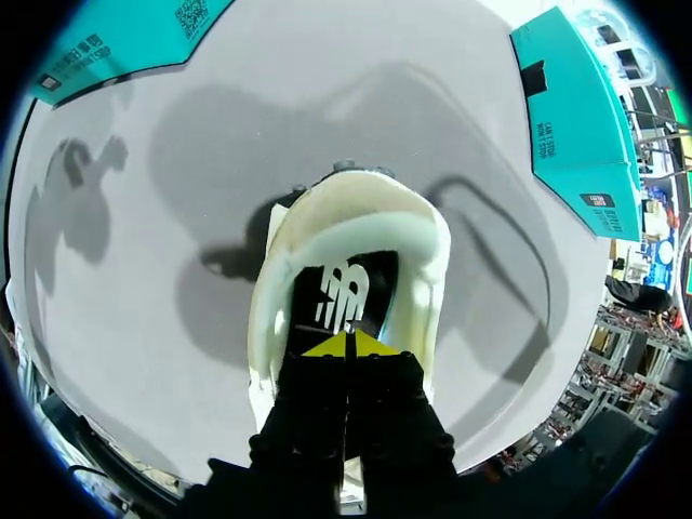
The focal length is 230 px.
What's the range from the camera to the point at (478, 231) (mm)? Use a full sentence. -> The depth of the point at (478, 231) is 196 mm.
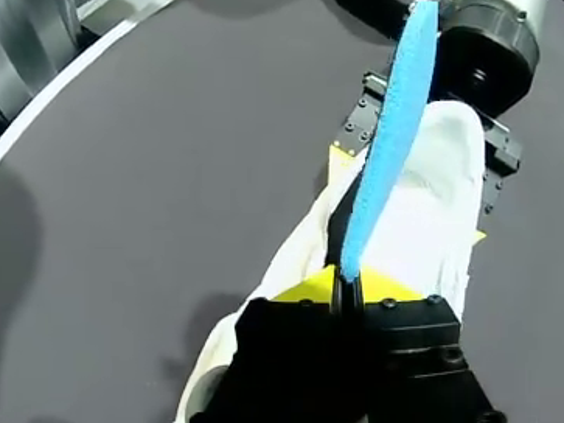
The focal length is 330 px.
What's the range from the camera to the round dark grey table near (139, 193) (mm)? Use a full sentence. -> The depth of the round dark grey table near (139, 193) is 255 mm.
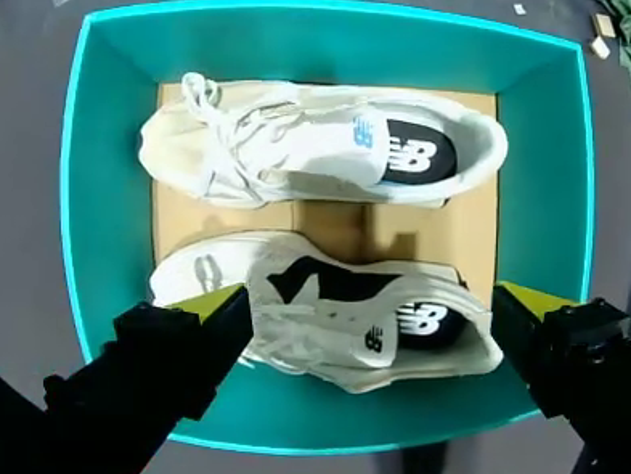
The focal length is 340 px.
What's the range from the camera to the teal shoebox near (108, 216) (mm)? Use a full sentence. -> The depth of the teal shoebox near (108, 216) is 234 mm.
